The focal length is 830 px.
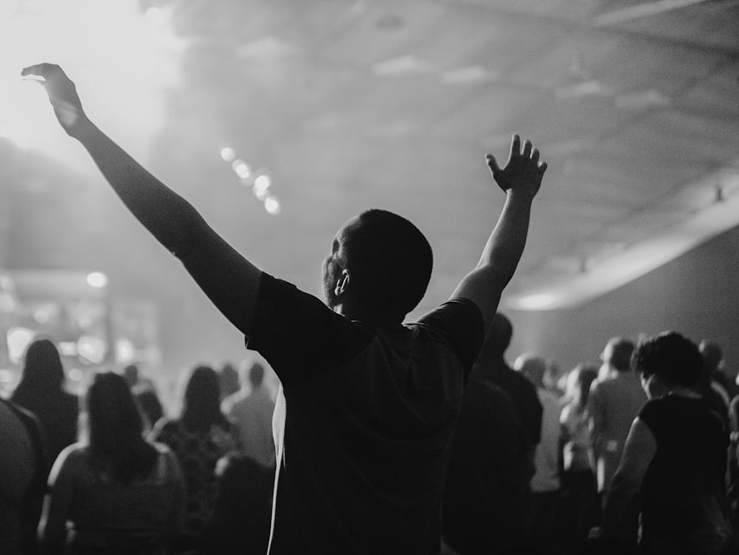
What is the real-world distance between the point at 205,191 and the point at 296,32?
6811mm

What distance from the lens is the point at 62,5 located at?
9338mm

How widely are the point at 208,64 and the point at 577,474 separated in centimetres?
664

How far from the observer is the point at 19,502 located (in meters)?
3.07

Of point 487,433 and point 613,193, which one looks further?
point 613,193

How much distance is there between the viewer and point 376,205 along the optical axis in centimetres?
1528

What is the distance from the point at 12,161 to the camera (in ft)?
52.9

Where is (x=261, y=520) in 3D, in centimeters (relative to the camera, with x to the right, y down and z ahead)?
(-50, 113, 389)

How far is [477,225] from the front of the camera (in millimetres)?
15357

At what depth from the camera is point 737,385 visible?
7.14 metres

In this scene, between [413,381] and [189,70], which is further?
[189,70]

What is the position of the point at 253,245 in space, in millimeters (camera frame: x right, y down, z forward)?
(-2400, -652, 17227)

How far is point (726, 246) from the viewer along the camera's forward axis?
12598 mm

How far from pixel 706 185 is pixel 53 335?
41.0 ft

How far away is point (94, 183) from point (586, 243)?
9899 millimetres

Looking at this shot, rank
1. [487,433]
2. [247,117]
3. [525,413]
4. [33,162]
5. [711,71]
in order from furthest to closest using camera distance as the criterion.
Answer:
1. [33,162]
2. [247,117]
3. [711,71]
4. [525,413]
5. [487,433]

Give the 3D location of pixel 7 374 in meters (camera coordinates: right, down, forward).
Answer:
(-6.49, 1.74, 15.00)

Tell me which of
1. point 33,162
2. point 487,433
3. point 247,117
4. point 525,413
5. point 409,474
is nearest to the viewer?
point 409,474

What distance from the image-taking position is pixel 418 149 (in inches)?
506

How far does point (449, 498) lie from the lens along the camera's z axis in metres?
2.83

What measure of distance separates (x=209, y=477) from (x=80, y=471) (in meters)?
1.16

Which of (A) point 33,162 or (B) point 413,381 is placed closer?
(B) point 413,381

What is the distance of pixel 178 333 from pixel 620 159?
10.8 m
